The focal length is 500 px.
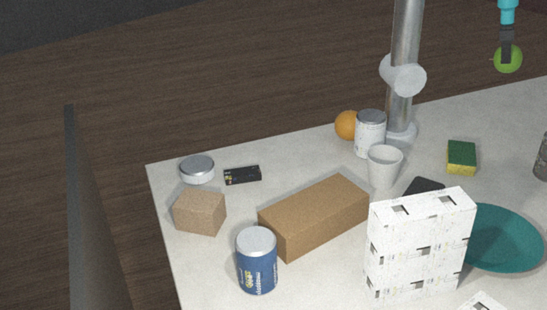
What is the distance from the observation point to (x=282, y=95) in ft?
9.50

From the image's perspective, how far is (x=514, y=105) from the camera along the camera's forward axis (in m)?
1.45

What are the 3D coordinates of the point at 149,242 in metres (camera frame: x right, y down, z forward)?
(-0.478, 0.339, 1.949)

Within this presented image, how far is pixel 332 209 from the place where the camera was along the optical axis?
3.292ft

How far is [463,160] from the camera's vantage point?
118.2 cm

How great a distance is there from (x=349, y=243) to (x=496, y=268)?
275 millimetres

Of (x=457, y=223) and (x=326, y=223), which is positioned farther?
(x=326, y=223)

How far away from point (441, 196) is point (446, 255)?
108mm

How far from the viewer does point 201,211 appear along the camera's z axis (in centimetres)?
101.8

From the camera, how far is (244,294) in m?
0.93

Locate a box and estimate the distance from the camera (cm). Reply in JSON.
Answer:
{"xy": [315, 216], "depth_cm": 98.9}

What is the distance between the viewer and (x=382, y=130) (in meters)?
1.22

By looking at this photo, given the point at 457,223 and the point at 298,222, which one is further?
the point at 298,222

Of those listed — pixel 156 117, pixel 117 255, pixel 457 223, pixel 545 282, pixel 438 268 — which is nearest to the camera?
pixel 457 223

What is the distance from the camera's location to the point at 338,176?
1.09 metres

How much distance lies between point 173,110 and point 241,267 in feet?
6.63

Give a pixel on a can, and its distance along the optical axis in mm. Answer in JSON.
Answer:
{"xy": [197, 170], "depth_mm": 1186}

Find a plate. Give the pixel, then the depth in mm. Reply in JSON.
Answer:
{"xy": [502, 241], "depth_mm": 1008}

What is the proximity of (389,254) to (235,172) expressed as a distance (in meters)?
0.49

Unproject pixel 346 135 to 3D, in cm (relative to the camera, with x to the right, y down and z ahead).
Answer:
(18.8, -4.9, 129.6)
